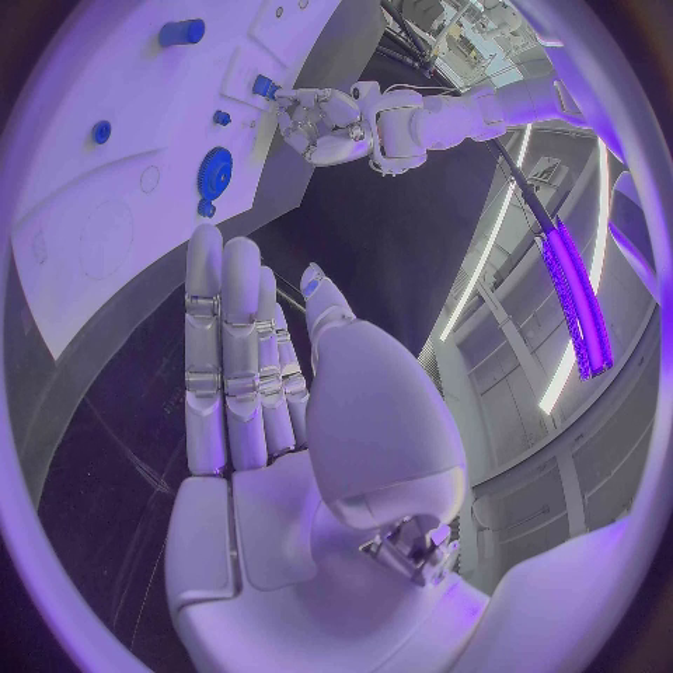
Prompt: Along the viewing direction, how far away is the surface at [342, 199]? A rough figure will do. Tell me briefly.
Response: Close to 1.02 m.

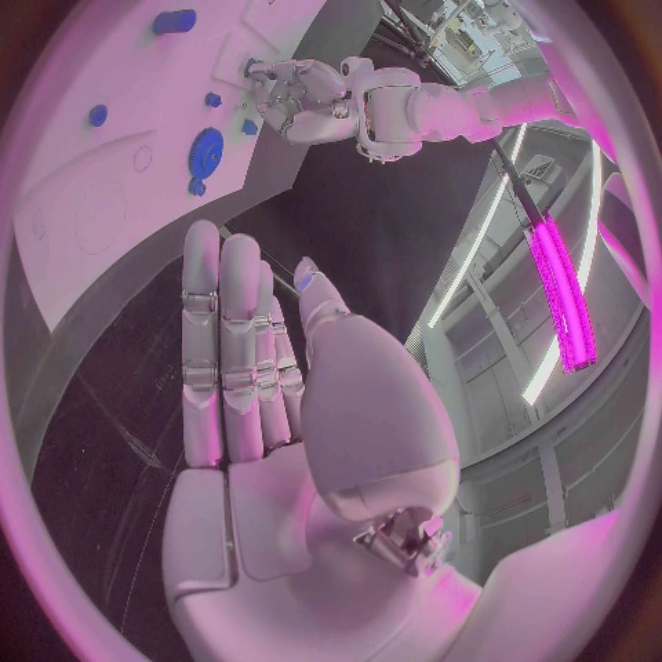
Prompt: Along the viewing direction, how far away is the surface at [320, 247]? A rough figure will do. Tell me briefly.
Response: Close to 1.17 m.

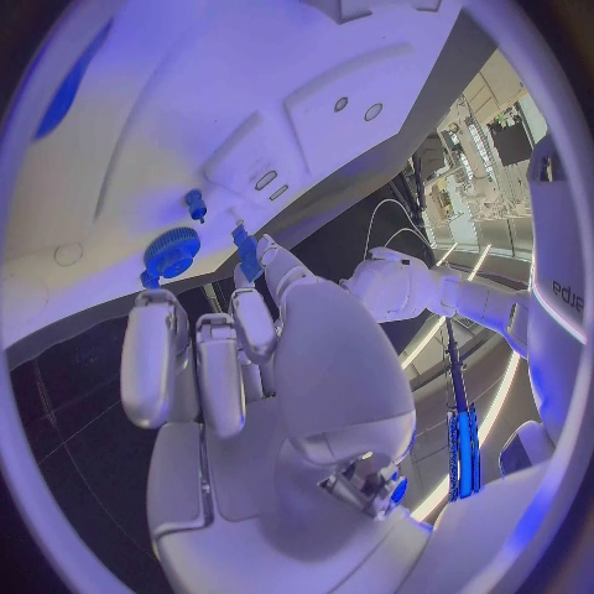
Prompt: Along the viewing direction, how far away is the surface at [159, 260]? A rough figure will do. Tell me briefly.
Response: Close to 0.13 m.

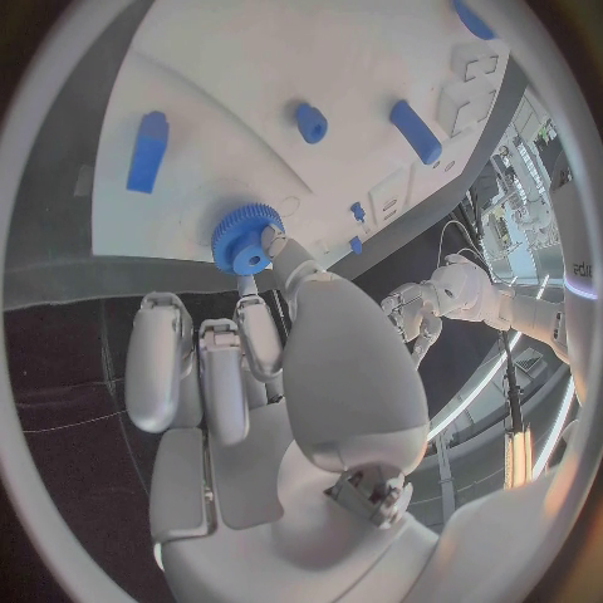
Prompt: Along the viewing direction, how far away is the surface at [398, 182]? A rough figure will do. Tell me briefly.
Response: Close to 0.17 m.

